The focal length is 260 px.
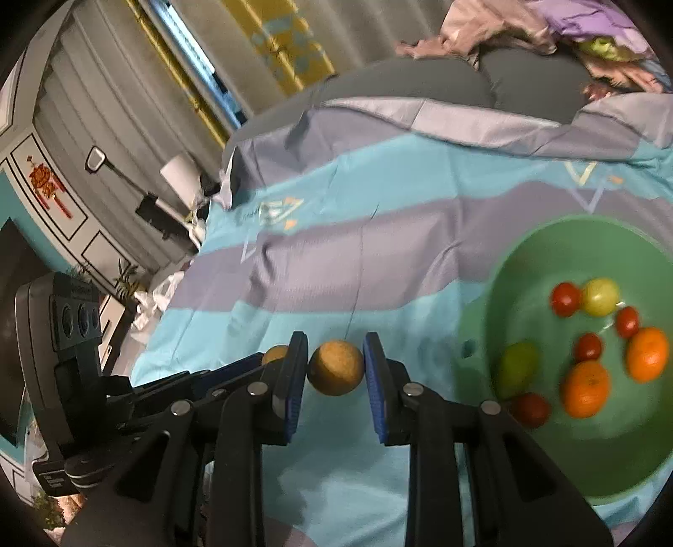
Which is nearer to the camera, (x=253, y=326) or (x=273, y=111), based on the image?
(x=253, y=326)

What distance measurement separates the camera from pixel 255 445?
0.182 ft

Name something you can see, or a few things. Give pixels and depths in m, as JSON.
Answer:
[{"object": "green bowl", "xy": [526, 269], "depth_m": 0.164}]

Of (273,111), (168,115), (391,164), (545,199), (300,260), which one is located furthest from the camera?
(168,115)

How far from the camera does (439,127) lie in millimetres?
407

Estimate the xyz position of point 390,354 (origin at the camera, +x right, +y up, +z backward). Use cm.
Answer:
(4.8, -7.3, -22.8)

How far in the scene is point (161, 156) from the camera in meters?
1.123

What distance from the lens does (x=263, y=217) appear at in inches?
21.13

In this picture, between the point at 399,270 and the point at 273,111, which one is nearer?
the point at 399,270

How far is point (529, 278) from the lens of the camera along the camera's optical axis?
0.558ft

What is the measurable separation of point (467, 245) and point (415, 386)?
19.4 cm

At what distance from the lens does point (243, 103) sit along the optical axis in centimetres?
87.0

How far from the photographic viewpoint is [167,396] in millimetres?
131

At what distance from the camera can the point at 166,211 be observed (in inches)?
47.81

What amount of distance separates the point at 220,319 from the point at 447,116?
21.57 inches

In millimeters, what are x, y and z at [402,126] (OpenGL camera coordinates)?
(133, 308, -458)

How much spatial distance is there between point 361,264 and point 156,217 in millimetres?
1392

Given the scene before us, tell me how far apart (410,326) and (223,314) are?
30.6 cm
